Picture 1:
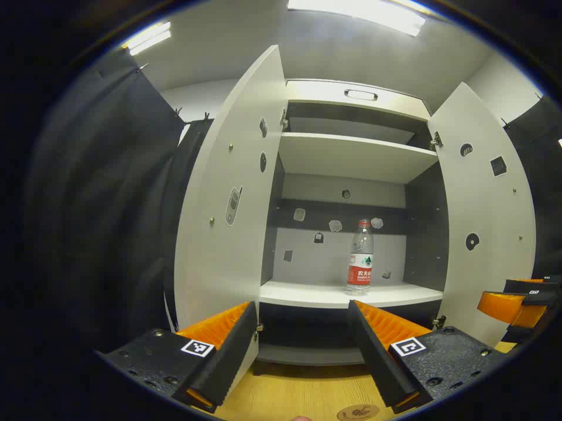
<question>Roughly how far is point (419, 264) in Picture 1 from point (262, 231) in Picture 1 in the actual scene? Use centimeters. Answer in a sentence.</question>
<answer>Point (262, 231) in Picture 1 lies at a distance from point (419, 264) in Picture 1 of about 52.2 cm.</answer>
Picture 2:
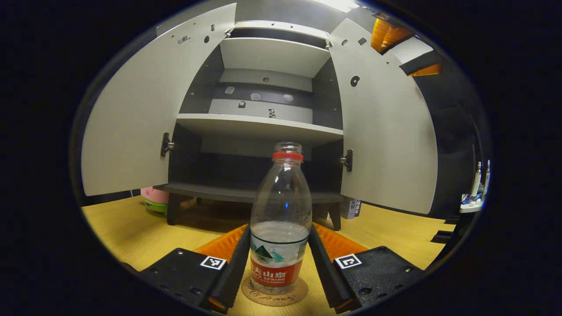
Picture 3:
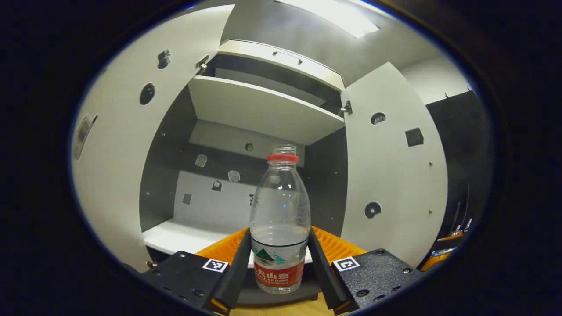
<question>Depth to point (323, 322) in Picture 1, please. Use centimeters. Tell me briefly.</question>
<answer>Point (323, 322) in Picture 1 is at a depth of 56.2 cm.</answer>
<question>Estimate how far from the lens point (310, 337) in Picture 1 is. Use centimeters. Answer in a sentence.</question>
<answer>The distance from the camera to point (310, 337) in Picture 1 is 47.0 cm.</answer>
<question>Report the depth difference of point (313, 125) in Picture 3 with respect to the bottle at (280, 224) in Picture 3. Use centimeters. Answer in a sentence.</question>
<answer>Point (313, 125) in Picture 3 is more remote from the camera than the bottle at (280, 224) in Picture 3 by 34.7 cm.</answer>
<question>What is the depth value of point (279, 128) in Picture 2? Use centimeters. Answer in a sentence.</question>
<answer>The camera sees point (279, 128) in Picture 2 at a depth of 37.6 cm.</answer>
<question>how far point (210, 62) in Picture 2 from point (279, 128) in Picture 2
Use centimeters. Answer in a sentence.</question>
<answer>In the real scene, point (210, 62) in Picture 2 and point (279, 128) in Picture 2 are separated by 44.1 cm, point to point.</answer>
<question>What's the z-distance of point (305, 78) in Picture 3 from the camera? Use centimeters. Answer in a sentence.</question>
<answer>The distance from the camera to point (305, 78) in Picture 3 is 40.0 cm.</answer>
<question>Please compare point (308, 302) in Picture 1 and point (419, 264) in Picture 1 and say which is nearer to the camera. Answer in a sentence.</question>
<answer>Of point (308, 302) in Picture 1 and point (419, 264) in Picture 1, the one in front from the camera's view is point (308, 302) in Picture 1.</answer>
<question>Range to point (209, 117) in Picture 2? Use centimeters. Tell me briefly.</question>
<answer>The camera depth at point (209, 117) in Picture 2 is 30.5 cm.</answer>
